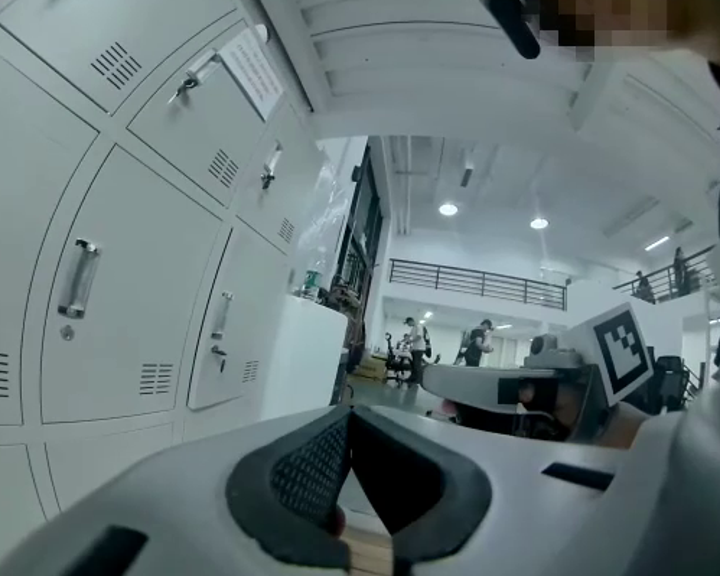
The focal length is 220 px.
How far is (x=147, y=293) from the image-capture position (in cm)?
27.8

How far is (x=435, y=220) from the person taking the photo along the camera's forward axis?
5.99 m

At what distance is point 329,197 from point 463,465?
43.88 inches

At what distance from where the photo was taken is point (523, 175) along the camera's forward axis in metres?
3.91

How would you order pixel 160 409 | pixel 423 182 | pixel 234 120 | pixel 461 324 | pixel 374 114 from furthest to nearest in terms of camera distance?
pixel 461 324 → pixel 423 182 → pixel 374 114 → pixel 234 120 → pixel 160 409

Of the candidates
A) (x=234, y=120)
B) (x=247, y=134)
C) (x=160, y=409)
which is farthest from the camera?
(x=247, y=134)

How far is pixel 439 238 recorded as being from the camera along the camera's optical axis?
20.235 feet

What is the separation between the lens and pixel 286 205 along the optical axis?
650 mm

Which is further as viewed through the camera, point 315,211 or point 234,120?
point 315,211

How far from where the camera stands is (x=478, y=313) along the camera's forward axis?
18.227 feet

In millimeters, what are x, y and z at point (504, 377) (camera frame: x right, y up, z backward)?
(104, -63, -134)

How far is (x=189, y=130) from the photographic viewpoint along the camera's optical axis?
0.29 meters

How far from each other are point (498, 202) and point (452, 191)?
4.053 ft

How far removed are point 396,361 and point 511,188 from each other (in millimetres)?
4863

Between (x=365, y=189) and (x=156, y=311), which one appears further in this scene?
(x=365, y=189)

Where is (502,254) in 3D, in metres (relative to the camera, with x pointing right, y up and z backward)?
(4.158, 0.992, -5.751)

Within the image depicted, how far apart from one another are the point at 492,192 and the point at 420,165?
190.5 centimetres

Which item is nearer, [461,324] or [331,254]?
[331,254]

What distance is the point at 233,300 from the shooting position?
0.49m

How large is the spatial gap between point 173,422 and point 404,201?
6.02m

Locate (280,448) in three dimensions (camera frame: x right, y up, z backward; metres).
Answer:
(-0.027, -0.055, -0.061)

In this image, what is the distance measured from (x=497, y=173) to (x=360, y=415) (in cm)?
571.0

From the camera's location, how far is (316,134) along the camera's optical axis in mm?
1541
